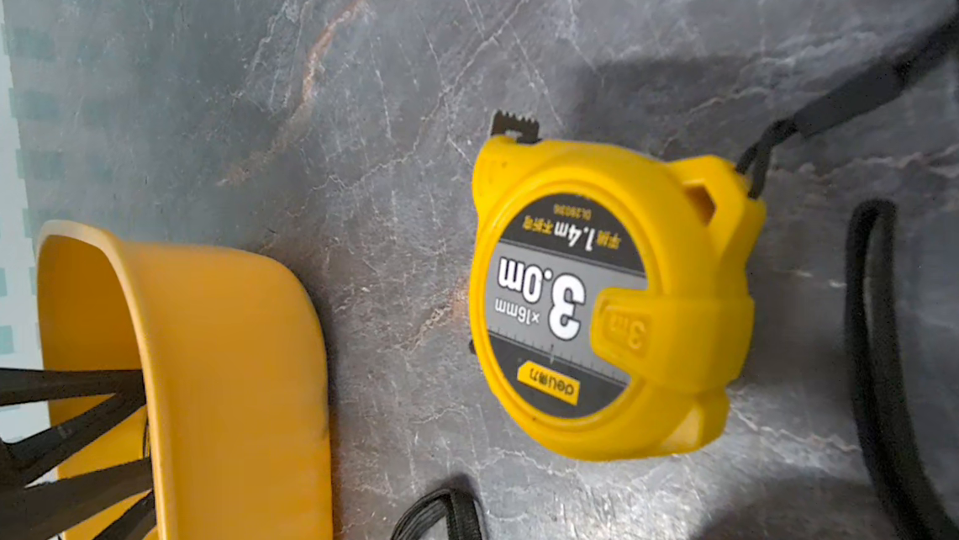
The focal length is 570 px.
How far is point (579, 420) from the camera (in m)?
0.108
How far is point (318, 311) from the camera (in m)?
0.231
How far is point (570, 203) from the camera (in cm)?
10.6
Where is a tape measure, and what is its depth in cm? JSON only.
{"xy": [608, 297], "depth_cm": 10.2}
